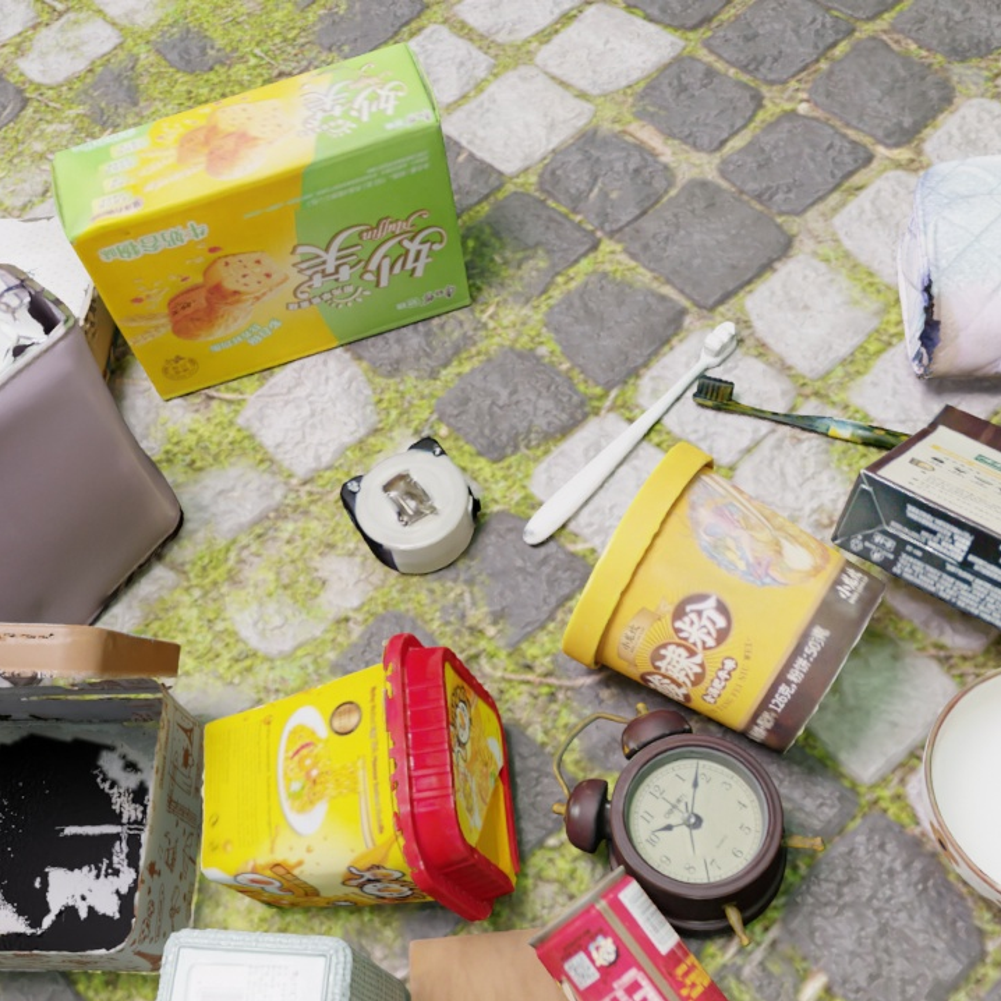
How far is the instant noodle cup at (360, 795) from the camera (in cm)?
59.4
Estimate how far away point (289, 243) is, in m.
0.707
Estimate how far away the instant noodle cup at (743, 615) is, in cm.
60.7
